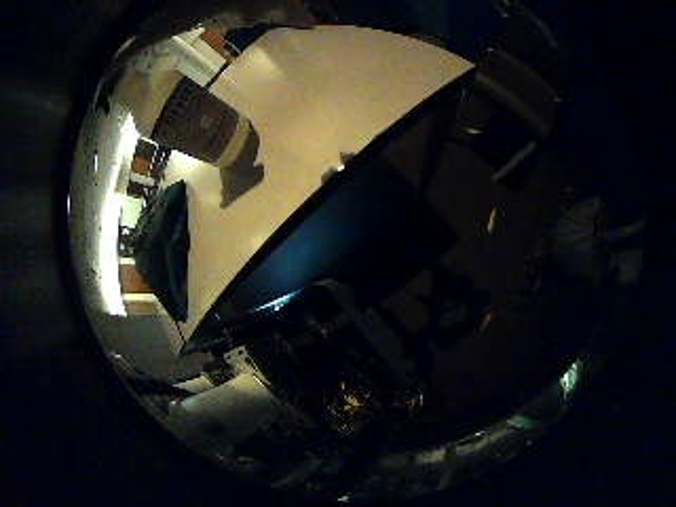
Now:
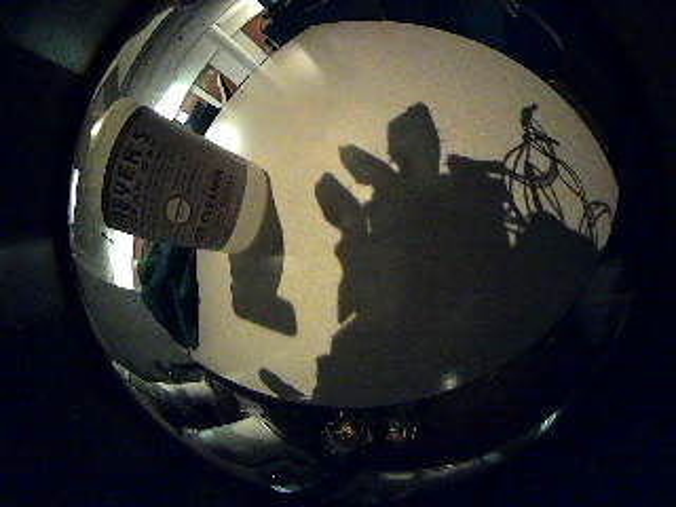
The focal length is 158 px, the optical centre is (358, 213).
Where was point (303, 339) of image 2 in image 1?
[266, 179]
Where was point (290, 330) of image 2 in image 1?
[259, 180]
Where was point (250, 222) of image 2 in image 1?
[240, 137]
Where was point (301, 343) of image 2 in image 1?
[264, 183]
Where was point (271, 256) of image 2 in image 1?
[251, 151]
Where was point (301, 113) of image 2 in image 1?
[266, 88]
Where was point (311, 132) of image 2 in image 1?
[272, 93]
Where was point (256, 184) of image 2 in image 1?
[243, 120]
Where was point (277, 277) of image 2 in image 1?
[254, 157]
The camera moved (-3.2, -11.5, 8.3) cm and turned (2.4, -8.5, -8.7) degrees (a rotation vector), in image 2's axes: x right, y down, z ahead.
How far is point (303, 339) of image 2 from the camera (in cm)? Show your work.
In image 1: (266, 179)
Lens distortion: too large to triangulate
Depth ≈ 7.5 cm
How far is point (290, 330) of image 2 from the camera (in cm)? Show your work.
In image 1: (259, 180)
Lens distortion: too large to triangulate
Depth ≈ 7.9 cm
